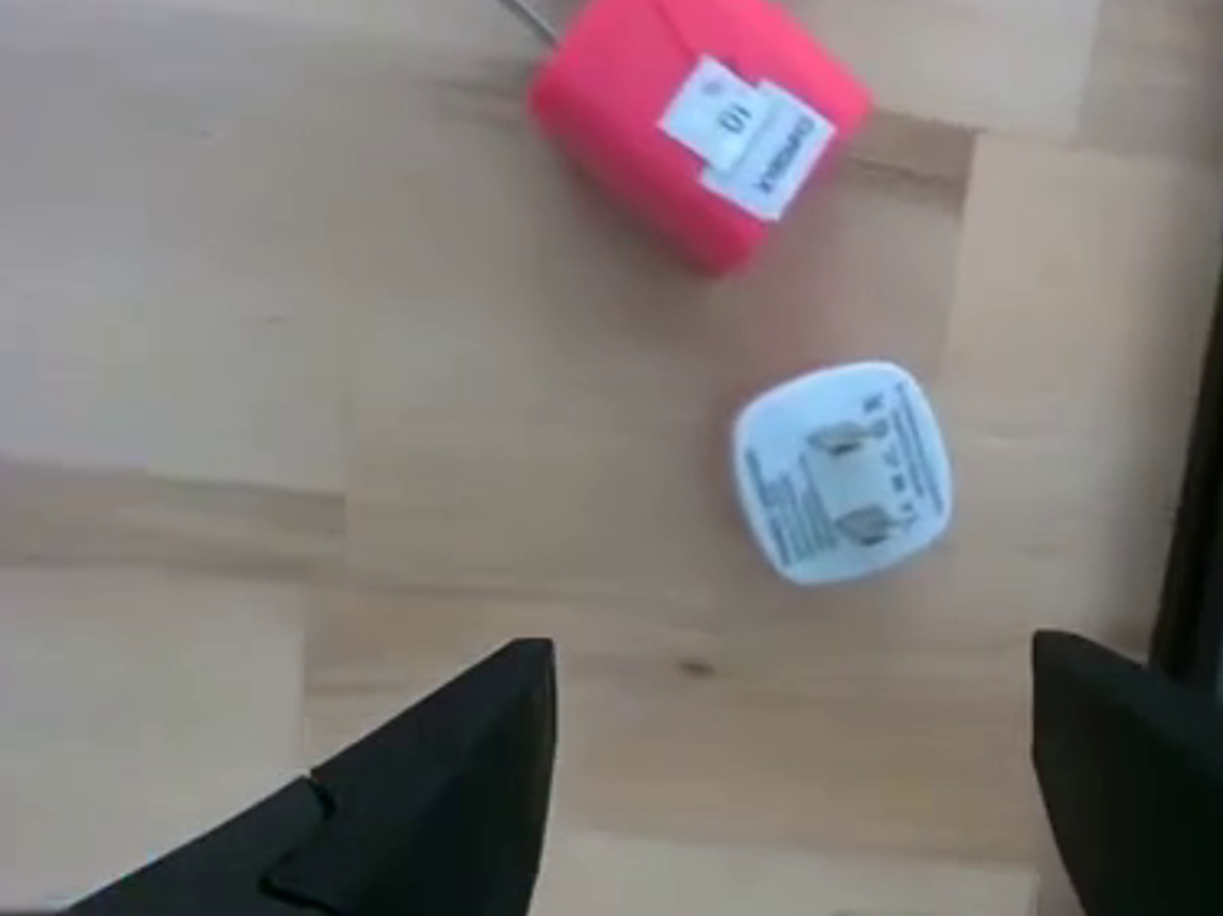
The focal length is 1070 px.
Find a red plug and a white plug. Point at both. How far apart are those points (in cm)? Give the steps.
Red plug: pixel (698, 96), depth: about 14.5 cm
White plug: pixel (845, 475), depth: about 15.4 cm
Difference in the image plane: about 5.6 cm
Depth difference = 15.4 - 14.5 = 0.9 cm
Straight-line distance = sqrt(difference in the image plane^2 + depth difference^2) = sqrt(5.6^2 + 0.9^2) = 5.7 cm
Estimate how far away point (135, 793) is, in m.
0.186
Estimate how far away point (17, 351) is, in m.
0.174
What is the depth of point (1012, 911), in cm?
20.4
